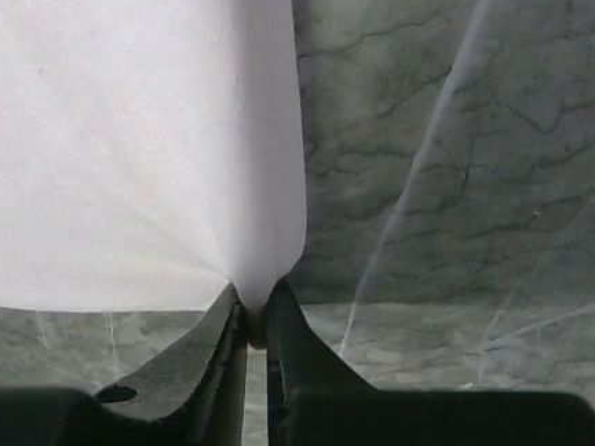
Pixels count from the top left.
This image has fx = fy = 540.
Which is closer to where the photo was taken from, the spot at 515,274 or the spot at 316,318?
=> The spot at 515,274.
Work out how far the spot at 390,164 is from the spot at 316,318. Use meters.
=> 0.06 m.
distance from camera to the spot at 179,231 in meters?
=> 0.14 m.
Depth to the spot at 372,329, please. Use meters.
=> 0.15 m.
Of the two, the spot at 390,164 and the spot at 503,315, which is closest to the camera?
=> The spot at 390,164.
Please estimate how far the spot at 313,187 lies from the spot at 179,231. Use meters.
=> 0.04 m.
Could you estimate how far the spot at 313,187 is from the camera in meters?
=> 0.12 m.
